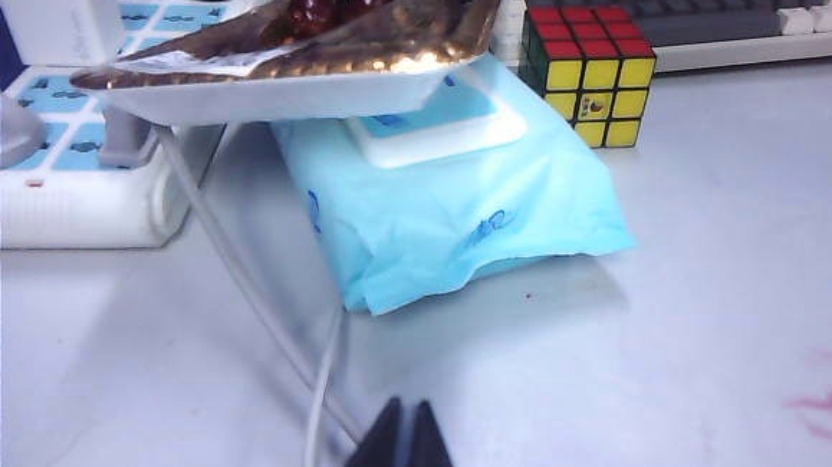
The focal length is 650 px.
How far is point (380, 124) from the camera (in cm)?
27.9
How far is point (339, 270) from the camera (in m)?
0.243
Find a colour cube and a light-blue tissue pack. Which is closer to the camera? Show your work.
Colour cube: at (589, 63), depth ≈ 31.8 cm
Light-blue tissue pack: at (407, 234), depth ≈ 24.0 cm
Compare the depths: 24.0 < 31.8
Closer: light-blue tissue pack
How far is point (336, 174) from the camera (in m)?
0.257
